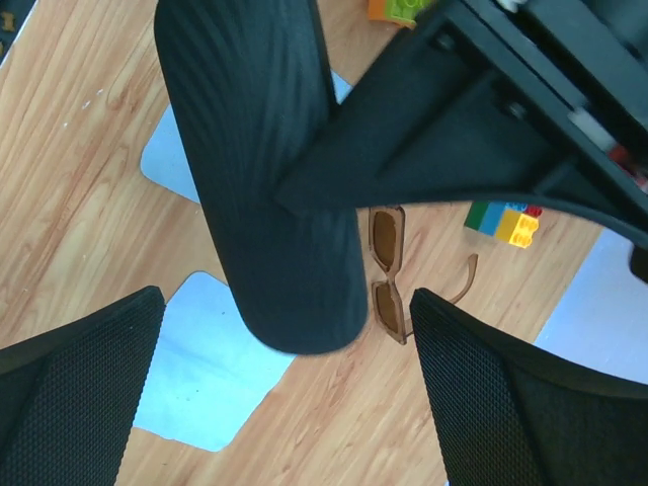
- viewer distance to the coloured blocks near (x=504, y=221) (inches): 17.4
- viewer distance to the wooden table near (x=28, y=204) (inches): 9.8
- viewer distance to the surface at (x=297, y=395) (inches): 16.9
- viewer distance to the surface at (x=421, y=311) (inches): 5.5
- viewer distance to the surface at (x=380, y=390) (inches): 19.7
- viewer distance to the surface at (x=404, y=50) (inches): 5.0
